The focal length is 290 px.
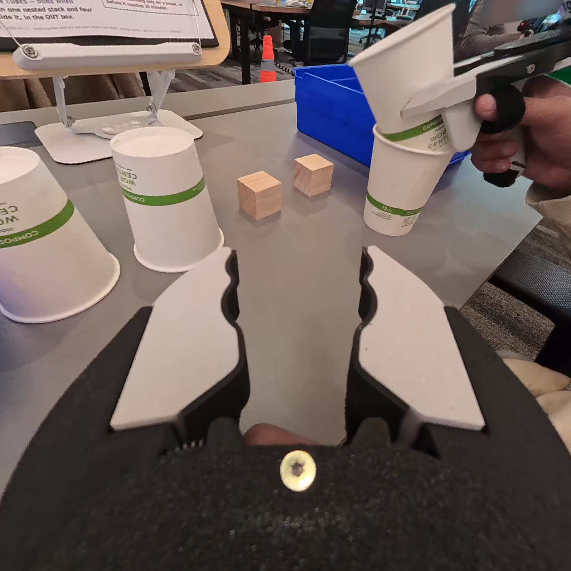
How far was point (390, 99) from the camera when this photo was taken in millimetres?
238

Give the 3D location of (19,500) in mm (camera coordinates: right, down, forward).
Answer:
(-44, 36, 54)

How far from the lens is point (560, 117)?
213 millimetres

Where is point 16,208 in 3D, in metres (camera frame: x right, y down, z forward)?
(-0.169, -0.050, 0.191)

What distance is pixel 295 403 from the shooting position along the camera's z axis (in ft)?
0.680

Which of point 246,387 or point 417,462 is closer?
point 417,462

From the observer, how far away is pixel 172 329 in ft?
0.279

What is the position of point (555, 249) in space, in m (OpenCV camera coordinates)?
(1.501, -0.206, 1.498)

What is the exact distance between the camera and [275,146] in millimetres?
501

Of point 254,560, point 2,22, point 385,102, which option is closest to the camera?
point 254,560

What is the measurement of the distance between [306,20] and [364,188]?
321.8cm

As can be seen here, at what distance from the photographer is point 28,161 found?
0.658 feet

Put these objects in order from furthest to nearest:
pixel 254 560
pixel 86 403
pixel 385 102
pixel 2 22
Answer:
pixel 2 22 > pixel 385 102 > pixel 86 403 > pixel 254 560

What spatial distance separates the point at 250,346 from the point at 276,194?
0.638 ft

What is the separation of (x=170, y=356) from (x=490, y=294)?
5.033 feet

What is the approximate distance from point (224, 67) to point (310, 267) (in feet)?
15.597

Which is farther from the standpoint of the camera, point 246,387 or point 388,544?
point 246,387

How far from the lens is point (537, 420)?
2.31 inches

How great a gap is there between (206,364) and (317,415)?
0.151 m

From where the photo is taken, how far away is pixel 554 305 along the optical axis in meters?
0.329

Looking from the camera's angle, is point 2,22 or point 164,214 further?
point 2,22

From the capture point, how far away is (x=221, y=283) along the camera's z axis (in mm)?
102

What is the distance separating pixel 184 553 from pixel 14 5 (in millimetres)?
499
